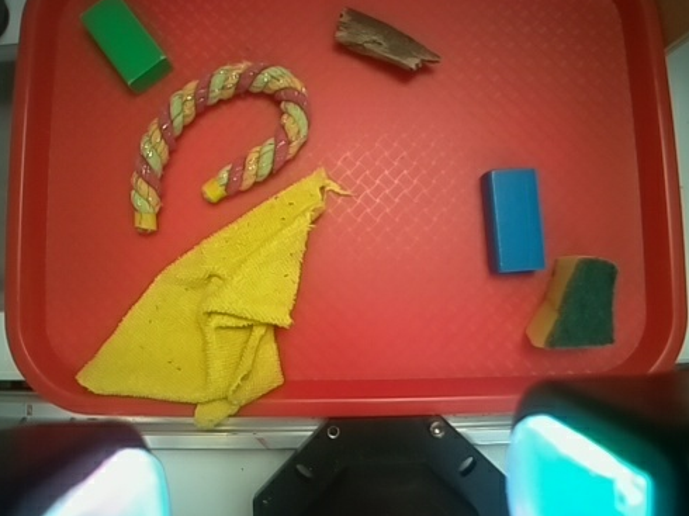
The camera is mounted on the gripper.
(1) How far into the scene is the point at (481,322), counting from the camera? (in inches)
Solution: 11.0
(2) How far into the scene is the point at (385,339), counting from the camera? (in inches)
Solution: 10.9
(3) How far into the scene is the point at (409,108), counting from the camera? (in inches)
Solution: 11.4
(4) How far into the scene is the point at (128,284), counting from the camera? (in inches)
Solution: 10.9
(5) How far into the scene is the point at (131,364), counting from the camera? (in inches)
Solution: 10.4
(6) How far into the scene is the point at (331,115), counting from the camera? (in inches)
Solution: 11.3
